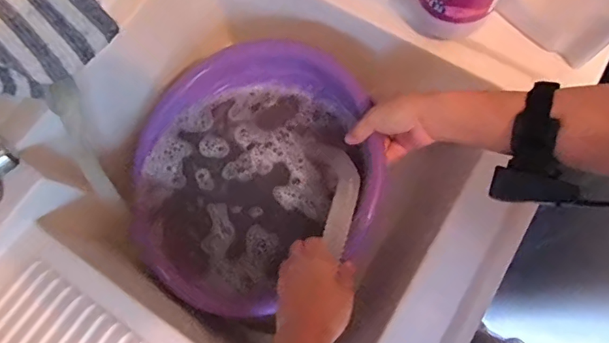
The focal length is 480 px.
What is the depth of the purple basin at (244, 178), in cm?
60.0
